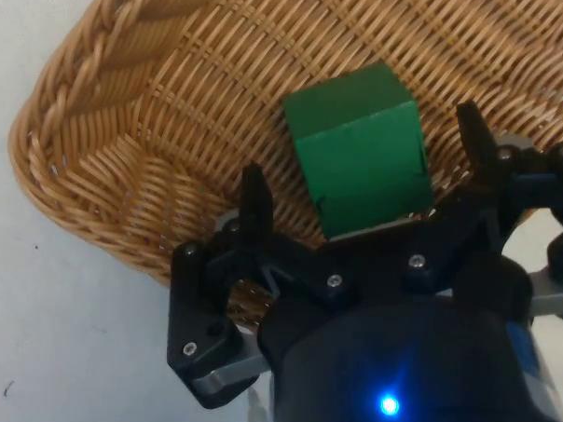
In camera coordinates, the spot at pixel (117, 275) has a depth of 32.4 cm.
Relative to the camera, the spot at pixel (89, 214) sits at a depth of 23.0 cm.
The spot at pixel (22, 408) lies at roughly 37.2 cm from the camera.
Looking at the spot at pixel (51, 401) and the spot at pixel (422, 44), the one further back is the spot at pixel (51, 401).
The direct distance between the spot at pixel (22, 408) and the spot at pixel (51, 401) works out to 2.0 cm.
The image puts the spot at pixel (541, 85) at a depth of 25.5 cm.
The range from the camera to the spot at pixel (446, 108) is 27.2 cm.
